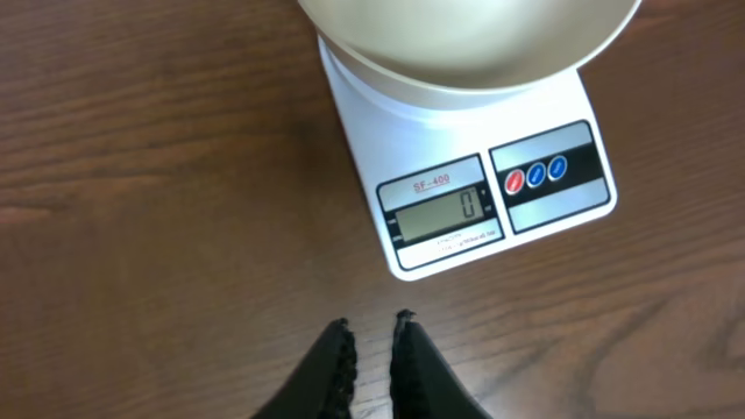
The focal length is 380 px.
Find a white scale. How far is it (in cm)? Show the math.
Location: (487, 176)
Opposite edges: (357, 165), (585, 91)
Apparent size = sqrt((585 - 357)^2 + (165 - 91)^2) = 240 px
Actual size ≈ 15.1 cm
Distance from the camera = focal length * actual size / apparent size = 380 * 15.1 / 240 = 23.9 cm
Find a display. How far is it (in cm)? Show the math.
Location: (454, 210)
Opposite edges: (400, 226), (480, 201)
Apparent size = sqrt((480 - 400)^2 + (226 - 201)^2) = 84 px
Actual size ≈ 5.1 cm
Distance from the camera = focal length * actual size / apparent size = 380 * 5.1 / 84 = 23.1 cm
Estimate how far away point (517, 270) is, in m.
0.24
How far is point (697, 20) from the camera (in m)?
0.27
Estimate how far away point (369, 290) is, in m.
0.24
